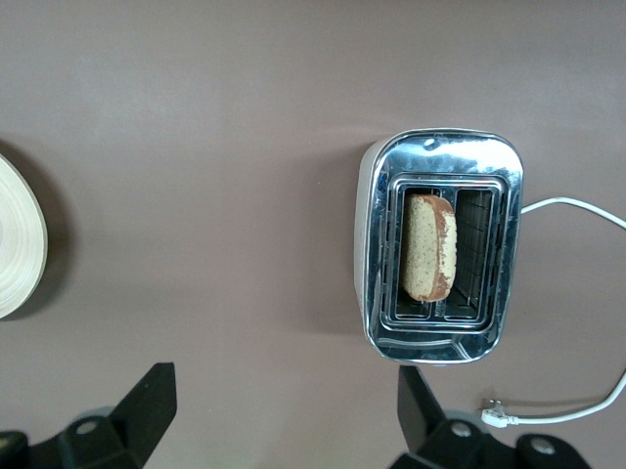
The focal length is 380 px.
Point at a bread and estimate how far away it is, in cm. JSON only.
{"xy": [428, 224], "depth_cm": 35.6}
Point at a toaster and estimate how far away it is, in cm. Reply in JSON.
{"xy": [470, 168], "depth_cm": 36.5}
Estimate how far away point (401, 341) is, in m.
0.41
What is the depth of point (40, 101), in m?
0.54
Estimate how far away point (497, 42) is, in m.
0.51
